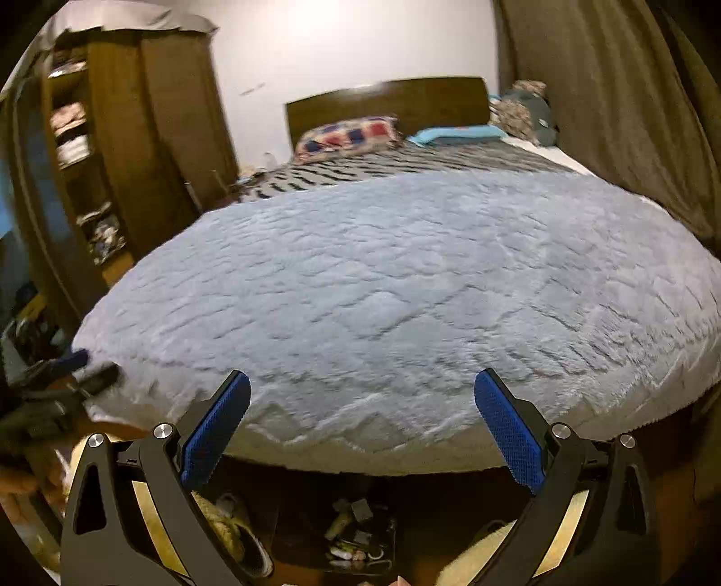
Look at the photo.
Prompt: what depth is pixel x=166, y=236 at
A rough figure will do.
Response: 54 inches

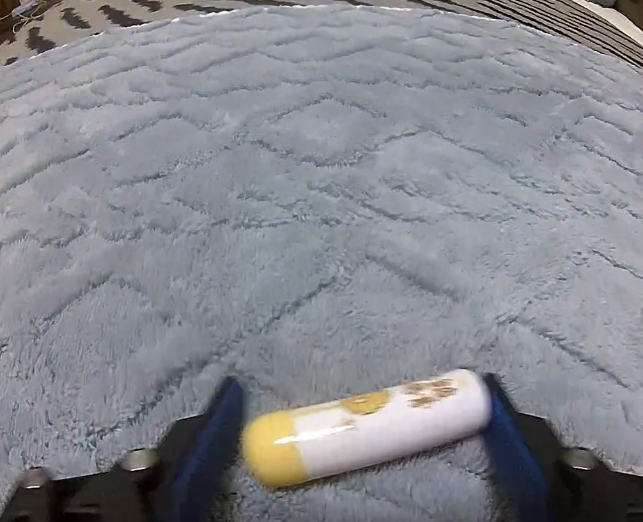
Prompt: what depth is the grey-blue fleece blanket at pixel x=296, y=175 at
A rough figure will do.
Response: 7 inches

